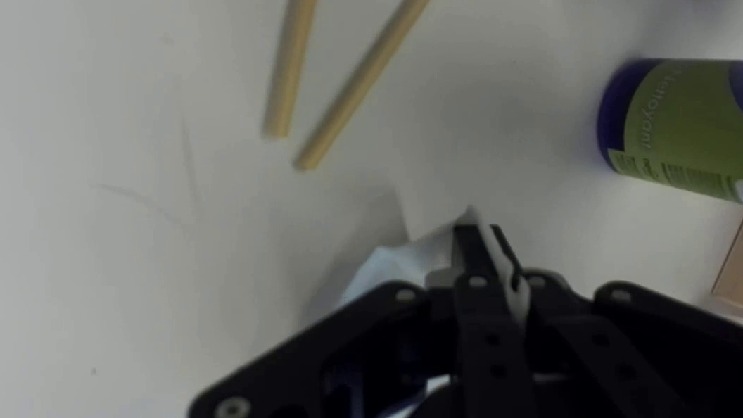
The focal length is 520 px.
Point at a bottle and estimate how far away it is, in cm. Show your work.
Location: (713, 124)
Opposite edges: (712, 195), (714, 60)
Apparent size = √((714 - 712)² + (195 - 60)²) = 135 px
True size ≈ 4.9 cm
Depth = focal length × true size / apparent size = 520 × 4.9 / 135 = 18.9 cm
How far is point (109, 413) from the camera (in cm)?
15.7
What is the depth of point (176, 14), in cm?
13.8
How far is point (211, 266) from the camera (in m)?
0.160
